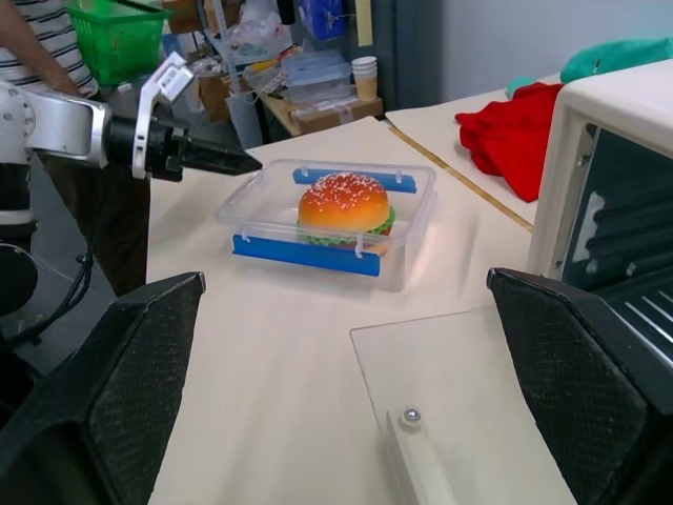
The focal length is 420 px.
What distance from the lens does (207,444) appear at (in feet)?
0.91

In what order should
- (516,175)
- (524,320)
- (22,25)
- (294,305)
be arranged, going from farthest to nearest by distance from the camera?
(22,25), (516,175), (294,305), (524,320)

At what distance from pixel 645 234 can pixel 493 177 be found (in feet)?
0.80

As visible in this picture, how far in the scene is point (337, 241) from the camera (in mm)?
355

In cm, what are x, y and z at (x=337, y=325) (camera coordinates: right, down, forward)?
(0.5, 6.3, 34.8)

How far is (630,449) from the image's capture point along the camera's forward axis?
0.188ft

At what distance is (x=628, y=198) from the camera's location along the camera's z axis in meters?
0.25

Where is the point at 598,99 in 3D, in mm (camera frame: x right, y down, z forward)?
(135, -76, 207)

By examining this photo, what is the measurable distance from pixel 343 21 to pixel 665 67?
3.424 feet

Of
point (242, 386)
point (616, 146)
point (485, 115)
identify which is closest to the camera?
point (616, 146)

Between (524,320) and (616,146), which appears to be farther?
(616,146)

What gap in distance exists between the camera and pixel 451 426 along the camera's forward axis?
26.1 cm

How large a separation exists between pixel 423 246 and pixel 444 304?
0.270ft

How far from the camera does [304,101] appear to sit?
1126 millimetres

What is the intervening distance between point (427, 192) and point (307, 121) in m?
0.72

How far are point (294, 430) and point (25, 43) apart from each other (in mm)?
1005

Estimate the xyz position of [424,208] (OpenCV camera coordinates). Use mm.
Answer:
(83, -36, 367)

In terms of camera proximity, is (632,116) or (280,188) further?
(280,188)

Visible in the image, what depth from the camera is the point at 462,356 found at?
305 mm

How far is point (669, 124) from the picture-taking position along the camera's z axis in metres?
0.18

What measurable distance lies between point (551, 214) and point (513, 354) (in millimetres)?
203

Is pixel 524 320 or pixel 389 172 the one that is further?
pixel 389 172

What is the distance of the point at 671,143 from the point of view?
0.18 metres
